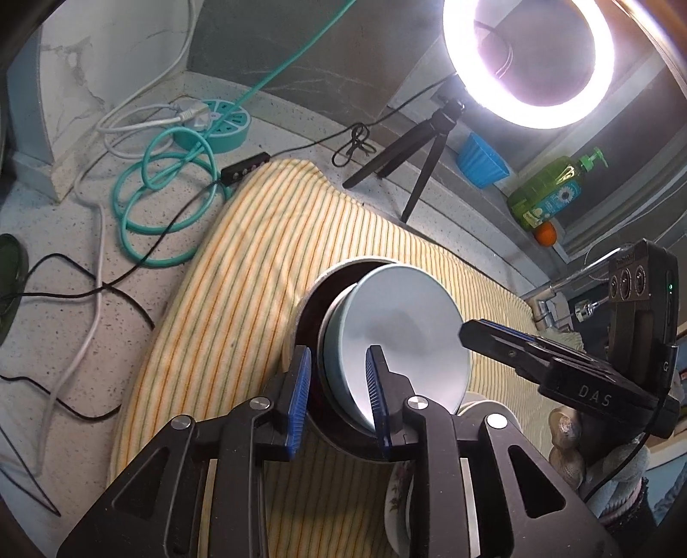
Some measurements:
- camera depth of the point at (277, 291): 0.226 m.
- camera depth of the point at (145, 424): 0.131 m.
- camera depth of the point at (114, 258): 0.191 m.
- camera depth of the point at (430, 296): 0.179 m.
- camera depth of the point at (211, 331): 0.188 m.
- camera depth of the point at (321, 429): 0.133 m.
